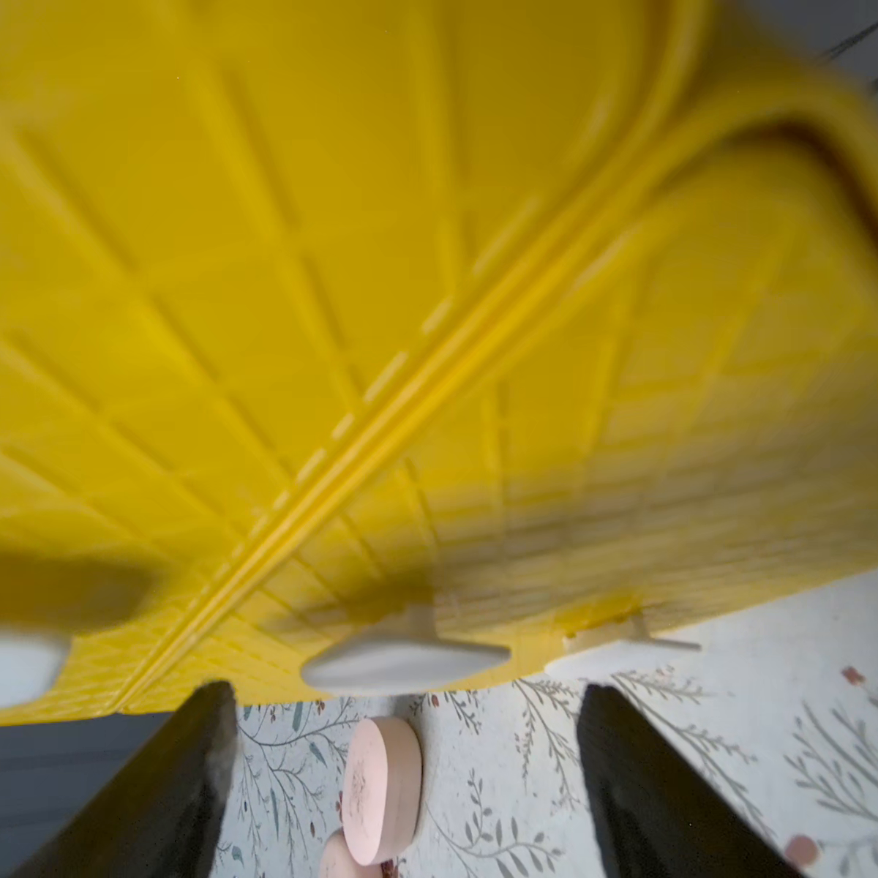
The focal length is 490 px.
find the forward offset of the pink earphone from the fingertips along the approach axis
78 mm.
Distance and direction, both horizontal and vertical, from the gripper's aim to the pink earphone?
13 mm to the left / 159 mm down.
